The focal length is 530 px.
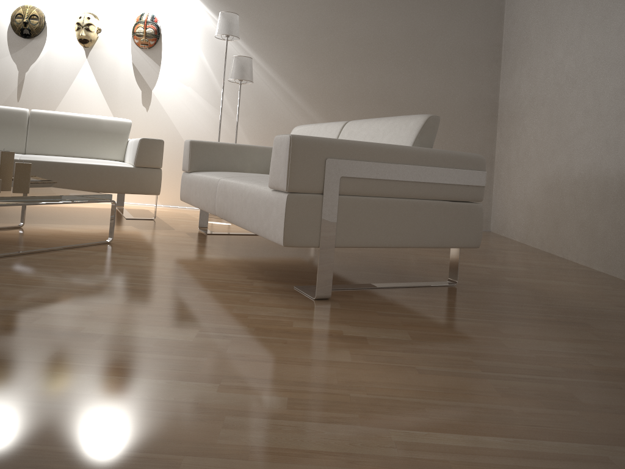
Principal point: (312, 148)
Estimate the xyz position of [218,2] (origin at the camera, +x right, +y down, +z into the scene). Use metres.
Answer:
(-0.87, -1.35, 4.93)

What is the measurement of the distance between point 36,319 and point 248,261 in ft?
3.84

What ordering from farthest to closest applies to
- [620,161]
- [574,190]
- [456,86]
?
[456,86] → [574,190] → [620,161]

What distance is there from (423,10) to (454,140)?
1233 mm

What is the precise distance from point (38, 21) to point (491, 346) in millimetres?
4834

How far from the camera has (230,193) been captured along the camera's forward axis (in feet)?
7.93

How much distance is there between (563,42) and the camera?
3.71 metres

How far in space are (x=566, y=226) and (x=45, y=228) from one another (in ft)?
10.5

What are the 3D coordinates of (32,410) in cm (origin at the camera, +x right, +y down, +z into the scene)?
(-50, 47, 95)

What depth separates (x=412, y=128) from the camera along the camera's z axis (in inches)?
91.4

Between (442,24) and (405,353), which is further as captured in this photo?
(442,24)

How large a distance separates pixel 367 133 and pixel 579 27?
6.05 feet

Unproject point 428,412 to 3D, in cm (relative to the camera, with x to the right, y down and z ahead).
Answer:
(23, 53, 107)

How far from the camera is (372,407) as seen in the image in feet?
3.51

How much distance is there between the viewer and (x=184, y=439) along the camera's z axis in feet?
2.93

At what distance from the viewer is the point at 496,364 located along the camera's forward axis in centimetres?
138

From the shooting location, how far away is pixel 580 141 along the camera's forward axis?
133 inches

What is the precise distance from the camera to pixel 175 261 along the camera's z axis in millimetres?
2403

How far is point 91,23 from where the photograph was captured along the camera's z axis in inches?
190

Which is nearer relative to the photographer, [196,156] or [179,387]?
[179,387]

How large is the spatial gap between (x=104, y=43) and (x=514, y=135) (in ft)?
12.3

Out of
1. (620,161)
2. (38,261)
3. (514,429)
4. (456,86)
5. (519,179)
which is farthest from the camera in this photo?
(456,86)

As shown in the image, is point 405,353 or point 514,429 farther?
point 405,353
